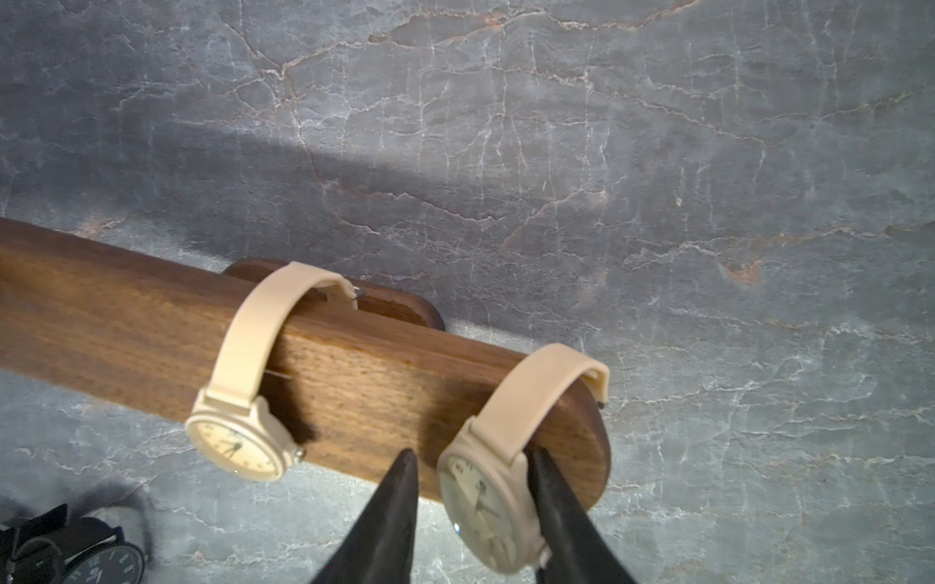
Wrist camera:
**Question:** how much sideways and how much vertical for the gripper to target the beige strap located at (x=504, y=410)
1) right by 0.3 inches, up by 1.1 inches
2) right by 0.3 inches, down by 1.1 inches
**Answer:** 1

**Question:** how much sideways and how much vertical for the gripper to target the watch located at (x=482, y=463)
1) right by 0.1 inches, up by 0.8 inches
2) right by 0.1 inches, down by 0.8 inches
**Answer:** 1

